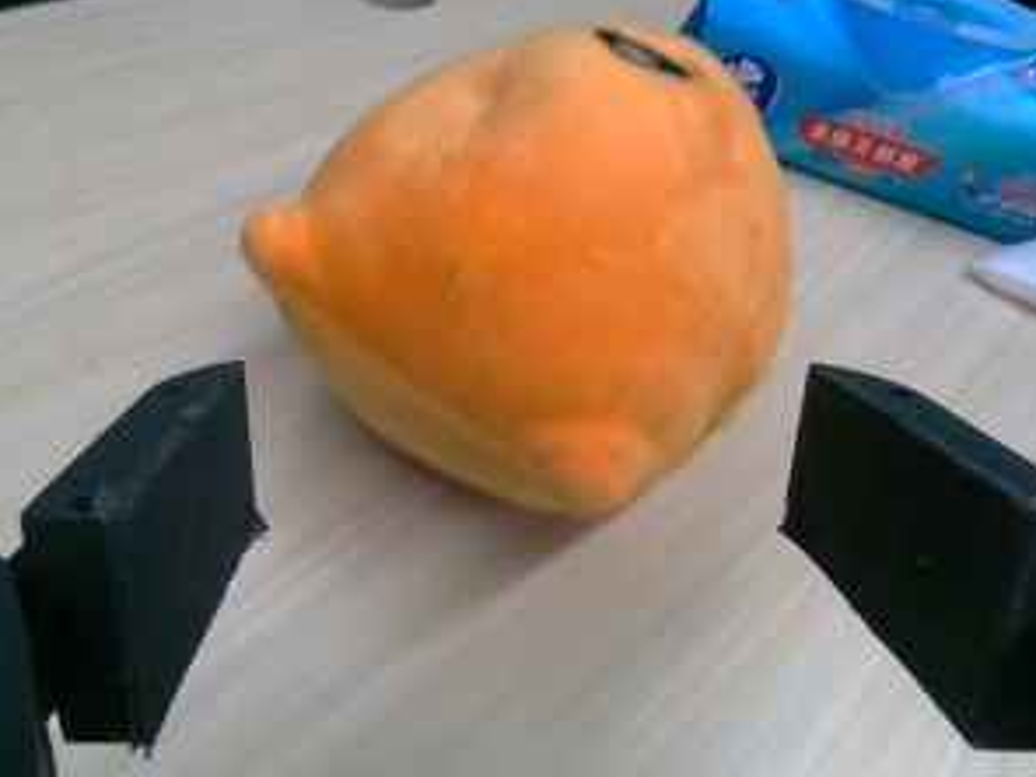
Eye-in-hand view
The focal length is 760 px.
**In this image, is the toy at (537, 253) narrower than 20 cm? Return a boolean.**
true

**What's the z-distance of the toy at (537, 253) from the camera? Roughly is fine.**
~16 cm

